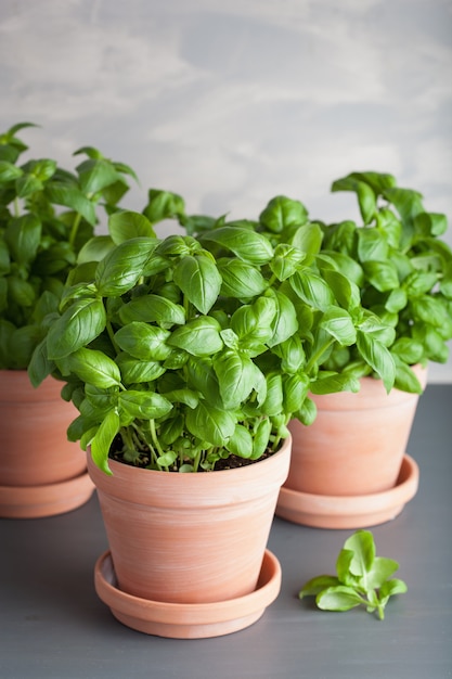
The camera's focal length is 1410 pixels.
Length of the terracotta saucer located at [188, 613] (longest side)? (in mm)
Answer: about 117 millimetres
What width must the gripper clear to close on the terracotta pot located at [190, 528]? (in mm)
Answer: about 111 millimetres
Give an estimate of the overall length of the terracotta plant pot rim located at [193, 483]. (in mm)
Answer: about 126 millimetres
